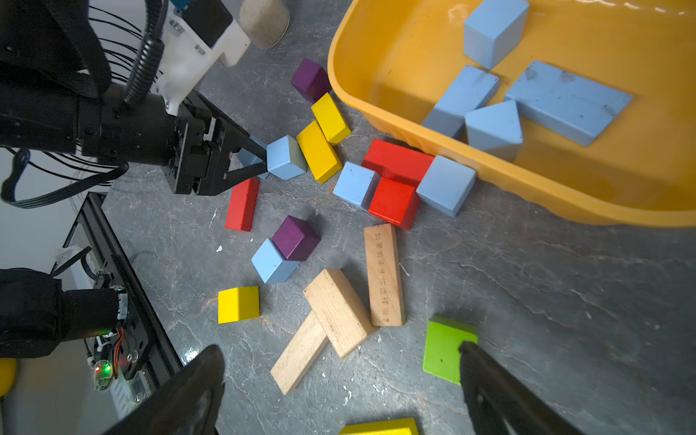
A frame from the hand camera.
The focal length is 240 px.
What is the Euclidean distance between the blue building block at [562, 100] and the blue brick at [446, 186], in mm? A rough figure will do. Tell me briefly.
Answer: About 89 mm apart.
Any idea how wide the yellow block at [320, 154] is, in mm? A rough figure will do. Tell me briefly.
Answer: Around 29 mm across.
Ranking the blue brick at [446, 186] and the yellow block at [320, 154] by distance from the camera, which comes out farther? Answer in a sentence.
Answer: My answer is the yellow block.
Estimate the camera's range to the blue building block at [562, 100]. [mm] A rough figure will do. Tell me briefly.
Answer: Looks like 160 mm.
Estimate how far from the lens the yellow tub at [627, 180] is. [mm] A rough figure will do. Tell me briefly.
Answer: Somewhere near 150 mm.
